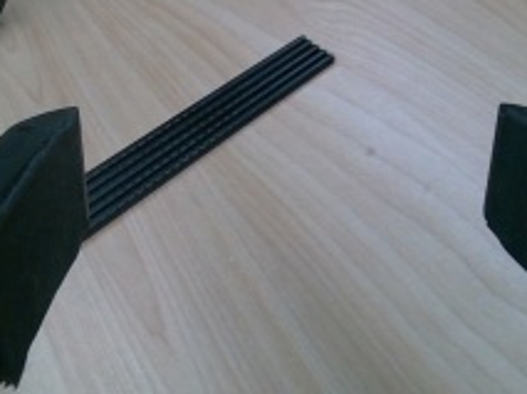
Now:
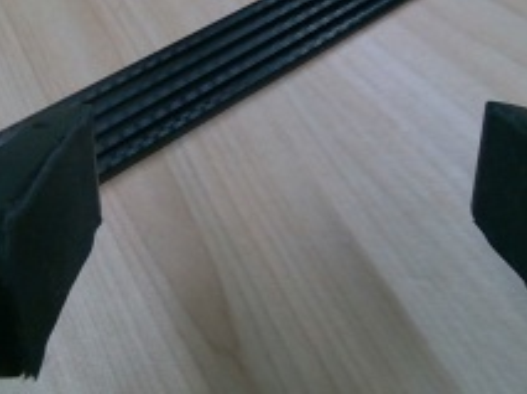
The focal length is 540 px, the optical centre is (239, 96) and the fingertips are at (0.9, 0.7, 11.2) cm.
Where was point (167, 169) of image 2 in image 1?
[125, 228]
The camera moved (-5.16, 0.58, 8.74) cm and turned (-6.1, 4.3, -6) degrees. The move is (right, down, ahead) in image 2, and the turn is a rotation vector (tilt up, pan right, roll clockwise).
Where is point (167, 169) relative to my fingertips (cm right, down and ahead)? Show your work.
Same point in image 1: (125, 228)
Lens distortion: small
Without the rotation = (125, 228) rotated by (6.1, -4.3, 6) degrees = (74, 156)
Parallax in x = 74 - 167 = -93 px
Pixels from centre = 74 - 239 = -165 px
Depth = (focal length × move right - pixels from centre × move ahead) / parallax = (540 × (-5.16) - (-165) × 8.74) / (-93) = (-2786.4 - (-1442.1)) / (-93) = -1344.3 / (-93) = 14.5 cm
Right of the camera = (x - centre x) × depth / focal length = (167 - 239) × 14.5 / 540 = -1.9 cm
Down from the camera = (y - centre y) × depth / focal length = (169 - 96) × 14.5 / 540 = 2.0 cm
From the fingertips = (right, down, depth) - fingertips = (-1.9, 2.0, 14.5) - (0.9, 0.7, 11.2) = (-2.8, 1.3, 3.3) cm
Between the fingers? no
